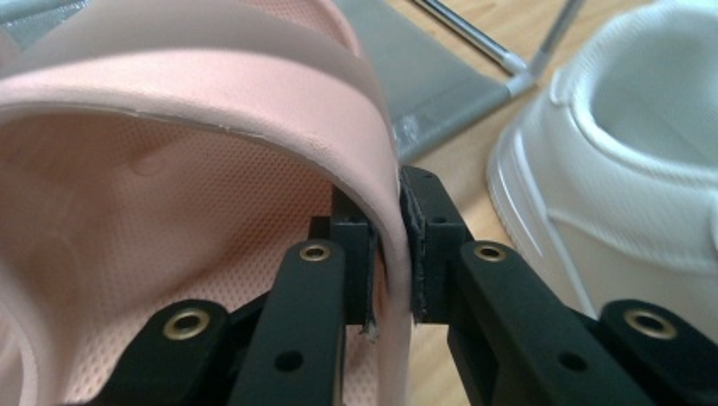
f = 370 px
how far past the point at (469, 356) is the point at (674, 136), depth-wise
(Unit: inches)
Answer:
4.0 in.
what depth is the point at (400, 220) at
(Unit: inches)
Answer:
3.4 in.
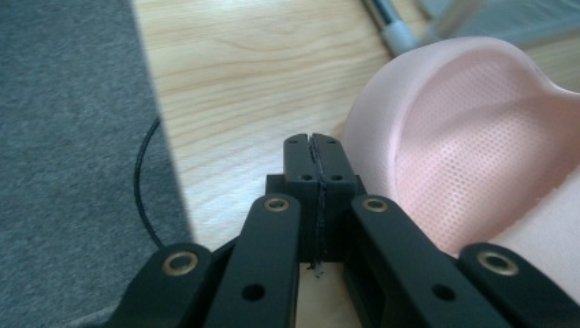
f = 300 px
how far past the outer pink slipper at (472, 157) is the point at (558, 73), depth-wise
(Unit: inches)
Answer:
1.2 in.
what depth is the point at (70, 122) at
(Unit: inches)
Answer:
29.0 in.
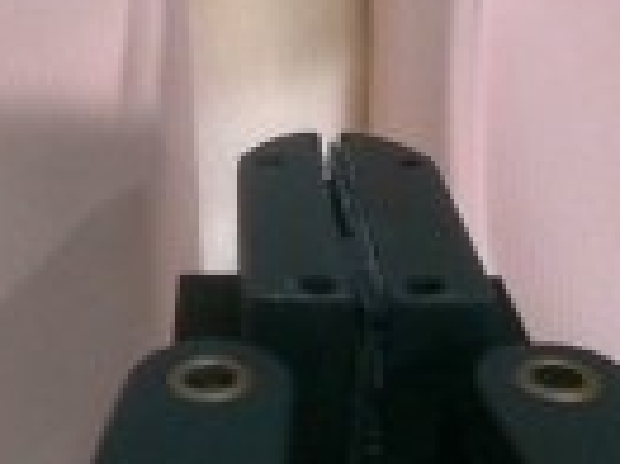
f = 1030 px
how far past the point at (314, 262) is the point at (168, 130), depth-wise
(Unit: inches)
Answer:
3.8 in.
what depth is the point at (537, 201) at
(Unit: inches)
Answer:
6.3 in.
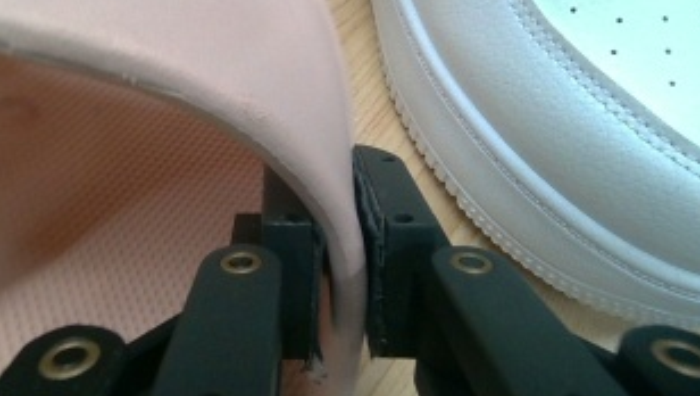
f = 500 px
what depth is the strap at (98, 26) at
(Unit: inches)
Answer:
2.6 in.
